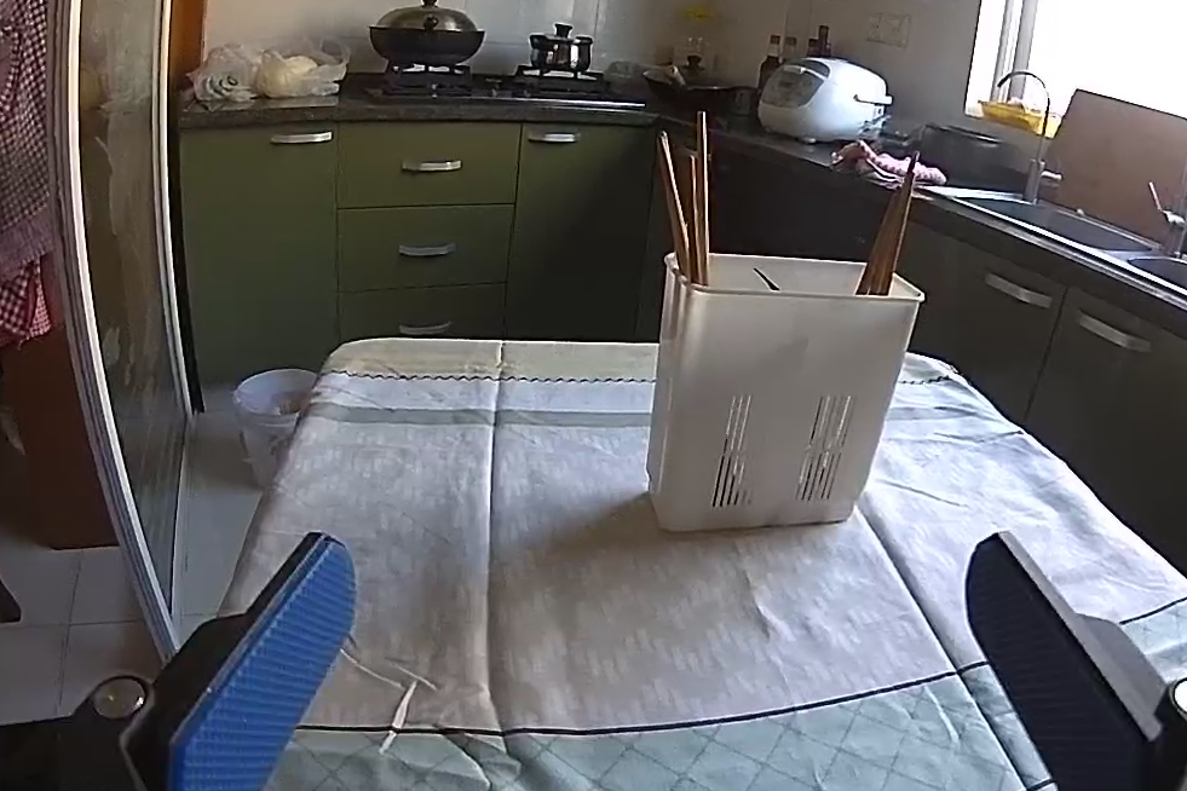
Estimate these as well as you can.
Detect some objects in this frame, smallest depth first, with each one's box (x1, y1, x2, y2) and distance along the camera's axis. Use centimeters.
white dish rack: [647, 254, 923, 531], 40.7 cm
wooden chopstick: [855, 152, 918, 295], 44.6 cm
stainless steel sink: [930, 187, 1147, 253], 133.2 cm
white trash bin: [234, 369, 317, 489], 156.4 cm
white rice cooker: [757, 57, 892, 142], 170.2 cm

